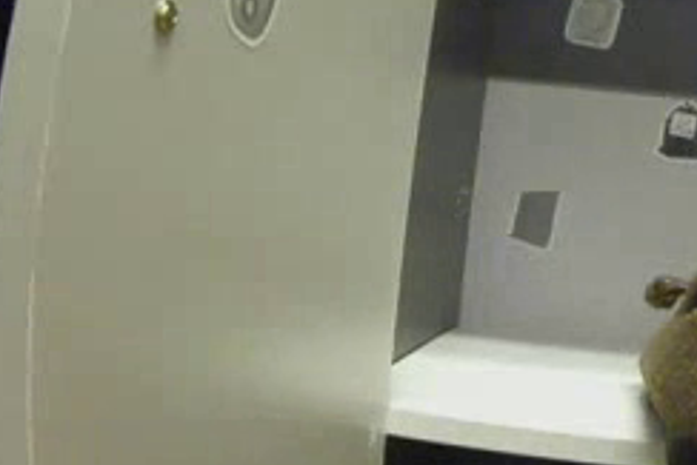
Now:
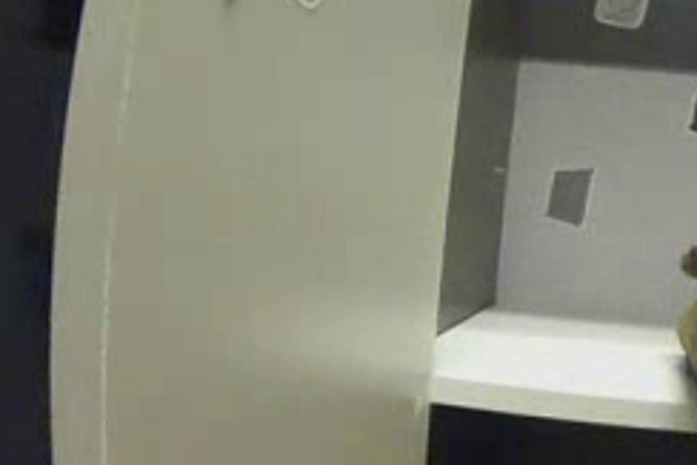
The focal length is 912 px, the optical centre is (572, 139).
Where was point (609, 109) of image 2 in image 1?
[578, 131]
